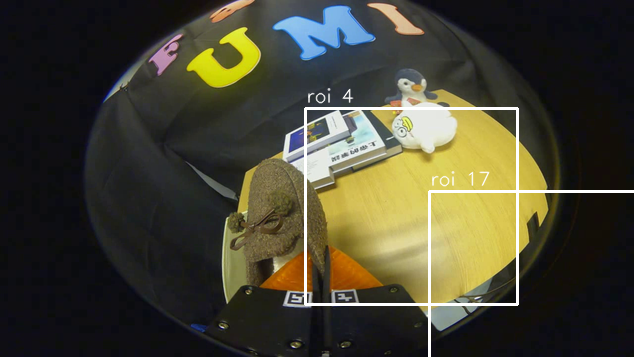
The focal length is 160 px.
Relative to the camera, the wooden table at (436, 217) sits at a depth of 0.291 m.
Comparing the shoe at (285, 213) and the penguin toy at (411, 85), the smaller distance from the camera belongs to the shoe.
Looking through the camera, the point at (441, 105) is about 0.453 m away.
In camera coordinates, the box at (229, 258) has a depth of 0.289 m.
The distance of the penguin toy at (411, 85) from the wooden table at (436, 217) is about 0.417 m.
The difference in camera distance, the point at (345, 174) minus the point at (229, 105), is -0.099 m.
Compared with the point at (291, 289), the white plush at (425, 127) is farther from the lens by 0.254 m.
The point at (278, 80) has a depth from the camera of 0.530 m.
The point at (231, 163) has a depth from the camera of 0.826 m.
